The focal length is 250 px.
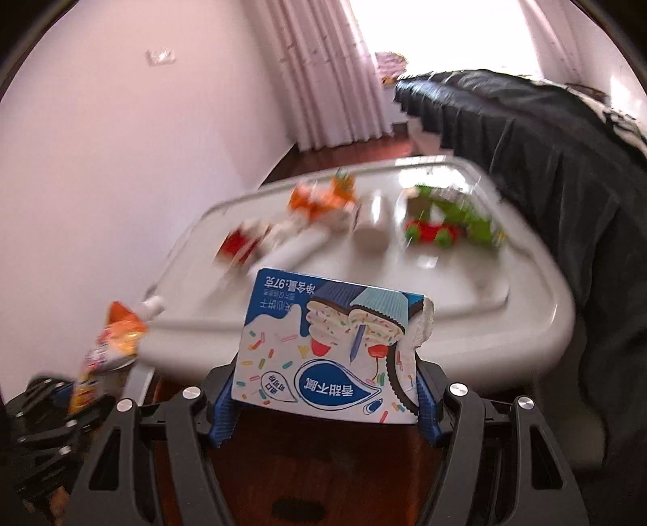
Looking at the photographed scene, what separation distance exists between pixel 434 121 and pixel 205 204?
92.8 centimetres

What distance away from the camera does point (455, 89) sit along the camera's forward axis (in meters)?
0.444

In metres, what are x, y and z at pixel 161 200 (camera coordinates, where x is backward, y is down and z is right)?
(-0.692, -0.277, -0.567)

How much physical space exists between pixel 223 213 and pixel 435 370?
0.571 meters

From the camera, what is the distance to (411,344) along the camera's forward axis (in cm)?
8.6

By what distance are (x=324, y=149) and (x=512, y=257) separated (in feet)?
6.684

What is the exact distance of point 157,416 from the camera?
0.198 feet

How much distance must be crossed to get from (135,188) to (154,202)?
96mm

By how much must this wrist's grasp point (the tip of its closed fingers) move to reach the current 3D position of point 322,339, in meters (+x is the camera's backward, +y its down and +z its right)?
(0.044, -0.016, -0.002)

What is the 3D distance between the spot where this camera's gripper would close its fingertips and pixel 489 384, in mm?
144

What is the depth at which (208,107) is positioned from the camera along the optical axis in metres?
0.878

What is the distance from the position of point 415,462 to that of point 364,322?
176 millimetres

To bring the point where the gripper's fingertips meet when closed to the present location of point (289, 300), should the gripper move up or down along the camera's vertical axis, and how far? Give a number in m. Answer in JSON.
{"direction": "up", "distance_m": 0.029}

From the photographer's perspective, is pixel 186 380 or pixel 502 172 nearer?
pixel 186 380

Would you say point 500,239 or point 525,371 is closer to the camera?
point 525,371

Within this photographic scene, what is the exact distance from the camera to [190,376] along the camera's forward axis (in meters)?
0.242

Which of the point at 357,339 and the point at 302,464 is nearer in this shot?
the point at 357,339

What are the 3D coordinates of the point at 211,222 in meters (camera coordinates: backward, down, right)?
(-0.525, -0.134, -0.267)

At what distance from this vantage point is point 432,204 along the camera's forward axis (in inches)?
11.43

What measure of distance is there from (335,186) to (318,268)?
14.6 centimetres

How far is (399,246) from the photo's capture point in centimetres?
29.6

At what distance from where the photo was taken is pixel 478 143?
0.359 m

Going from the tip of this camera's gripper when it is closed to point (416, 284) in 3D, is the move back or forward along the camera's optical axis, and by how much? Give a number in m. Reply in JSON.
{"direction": "forward", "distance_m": 0.117}

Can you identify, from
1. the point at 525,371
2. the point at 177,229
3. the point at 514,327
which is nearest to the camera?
the point at 525,371

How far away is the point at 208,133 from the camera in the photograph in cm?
91.2

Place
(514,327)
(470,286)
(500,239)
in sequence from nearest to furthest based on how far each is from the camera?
(514,327)
(470,286)
(500,239)

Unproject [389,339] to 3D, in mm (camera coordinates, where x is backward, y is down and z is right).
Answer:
(-86, 21, 23)
